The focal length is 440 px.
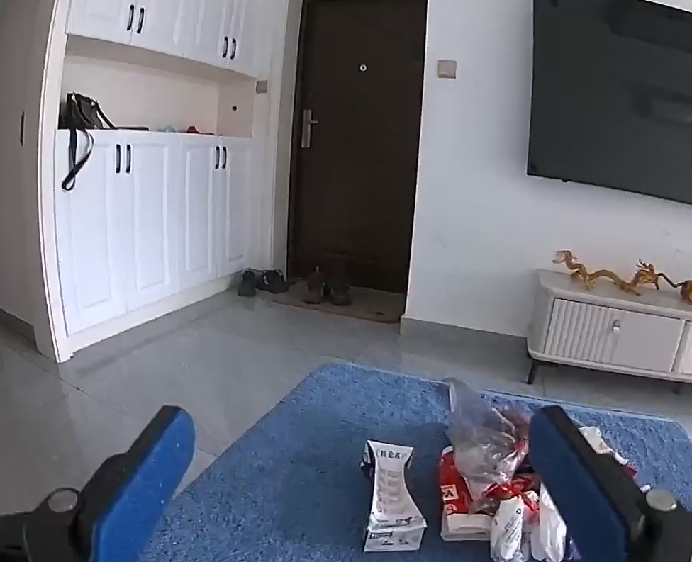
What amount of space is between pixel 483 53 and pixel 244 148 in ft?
4.859

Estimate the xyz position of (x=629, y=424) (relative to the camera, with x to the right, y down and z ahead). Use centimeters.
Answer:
(41.4, 21.0, 51.7)

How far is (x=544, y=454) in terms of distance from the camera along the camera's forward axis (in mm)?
96

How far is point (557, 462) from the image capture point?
3.49 inches

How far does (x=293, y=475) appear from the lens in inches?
16.87

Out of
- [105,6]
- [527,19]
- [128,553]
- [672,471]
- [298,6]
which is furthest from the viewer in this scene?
[298,6]

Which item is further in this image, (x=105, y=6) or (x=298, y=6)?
(x=298, y=6)

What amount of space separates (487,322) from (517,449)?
1.613 metres

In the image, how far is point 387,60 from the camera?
2384 millimetres

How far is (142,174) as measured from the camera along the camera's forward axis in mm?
1787

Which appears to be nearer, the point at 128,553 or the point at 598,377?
the point at 128,553

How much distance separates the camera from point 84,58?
1497 millimetres

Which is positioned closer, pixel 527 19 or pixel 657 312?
pixel 657 312

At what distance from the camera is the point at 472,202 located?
1.815 meters

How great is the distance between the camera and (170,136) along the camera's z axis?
1894 mm

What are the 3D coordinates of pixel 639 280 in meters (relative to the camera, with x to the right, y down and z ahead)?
(1.215, -0.006, 1.512)

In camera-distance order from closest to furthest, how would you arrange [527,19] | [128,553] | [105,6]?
[128,553] → [105,6] → [527,19]

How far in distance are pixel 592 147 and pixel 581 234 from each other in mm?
371

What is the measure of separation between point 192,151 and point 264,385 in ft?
4.127

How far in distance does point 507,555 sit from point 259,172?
257.5cm

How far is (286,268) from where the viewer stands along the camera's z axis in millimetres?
2887

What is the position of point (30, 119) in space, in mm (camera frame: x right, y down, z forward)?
(-1218, -620, 1264)

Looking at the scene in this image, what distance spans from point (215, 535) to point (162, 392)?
124.9 centimetres
